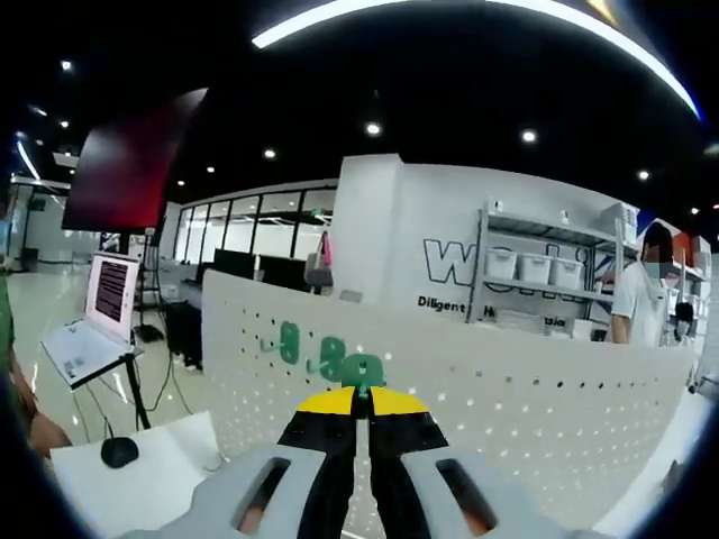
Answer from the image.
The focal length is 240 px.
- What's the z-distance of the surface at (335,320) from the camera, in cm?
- 20.9 centimetres
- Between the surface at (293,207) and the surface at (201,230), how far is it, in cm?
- 270.0 centimetres
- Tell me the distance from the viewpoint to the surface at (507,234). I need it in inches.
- 85.2 inches
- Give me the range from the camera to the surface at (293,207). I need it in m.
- 3.830 metres
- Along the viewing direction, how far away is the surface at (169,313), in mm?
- 1863 millimetres
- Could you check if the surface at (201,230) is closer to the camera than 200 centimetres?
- No
